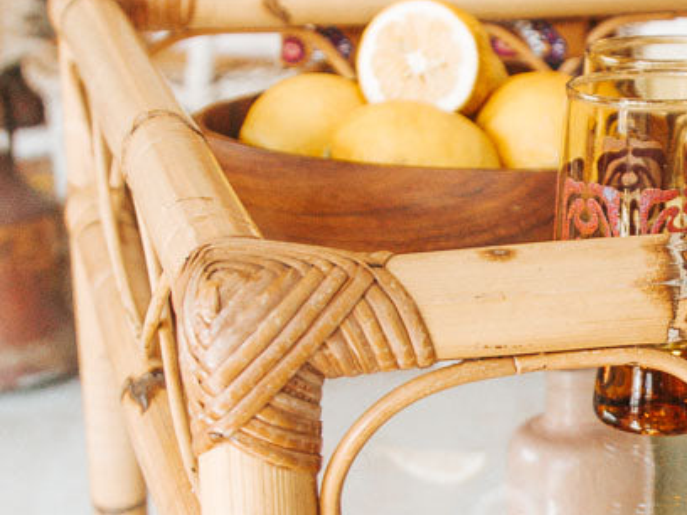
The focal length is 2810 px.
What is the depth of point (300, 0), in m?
1.543
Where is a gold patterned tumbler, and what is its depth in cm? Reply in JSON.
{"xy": [649, 194], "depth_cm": 111.6}
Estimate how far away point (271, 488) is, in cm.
97.5
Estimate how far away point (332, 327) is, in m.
0.956
